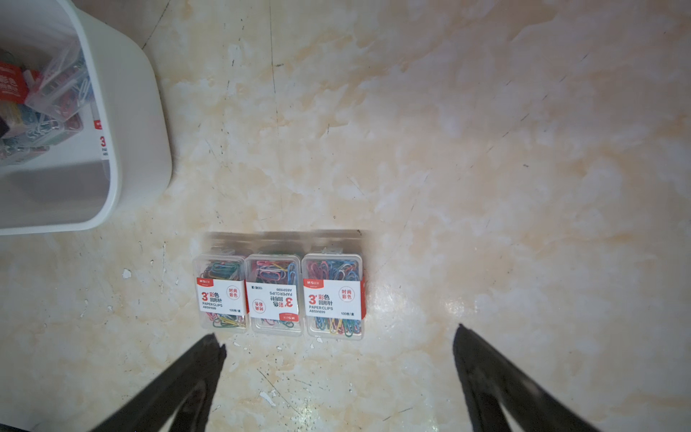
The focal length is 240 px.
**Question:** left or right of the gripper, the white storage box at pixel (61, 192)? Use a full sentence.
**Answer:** Horizontally, the white storage box at pixel (61, 192) is offset from the gripper to the left.

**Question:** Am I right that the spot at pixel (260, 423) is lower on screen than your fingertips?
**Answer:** Yes.

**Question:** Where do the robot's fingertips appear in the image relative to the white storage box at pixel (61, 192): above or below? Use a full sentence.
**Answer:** The robot's fingertips appear below the white storage box at pixel (61, 192) in the image.

